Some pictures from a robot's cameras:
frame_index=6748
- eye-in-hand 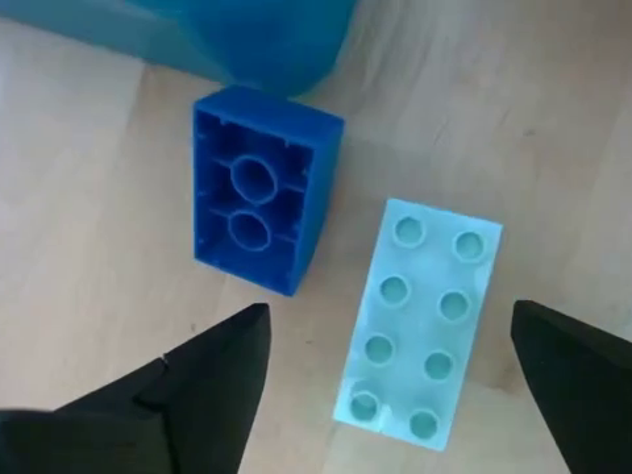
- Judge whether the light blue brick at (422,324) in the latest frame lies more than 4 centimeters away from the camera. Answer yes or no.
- Yes.
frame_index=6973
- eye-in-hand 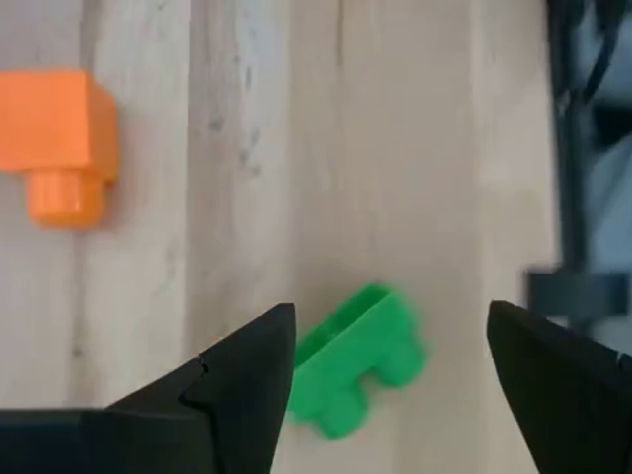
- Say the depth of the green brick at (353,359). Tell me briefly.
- Estimated at 16.6 centimeters.
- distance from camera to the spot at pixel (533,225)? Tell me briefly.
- Roughly 21.0 centimeters.
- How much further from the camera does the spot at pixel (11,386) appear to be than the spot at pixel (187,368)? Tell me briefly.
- About 11.3 centimeters.
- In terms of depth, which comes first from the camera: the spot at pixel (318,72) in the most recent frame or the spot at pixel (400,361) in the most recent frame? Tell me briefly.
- That would be the spot at pixel (400,361) in the most recent frame.
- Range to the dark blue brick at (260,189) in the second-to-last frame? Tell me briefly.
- I'd say 11.0 centimeters.
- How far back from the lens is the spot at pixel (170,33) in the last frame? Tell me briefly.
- Looks like 20.3 centimeters.
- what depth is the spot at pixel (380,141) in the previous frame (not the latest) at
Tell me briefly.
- It's about 12.5 centimeters away.
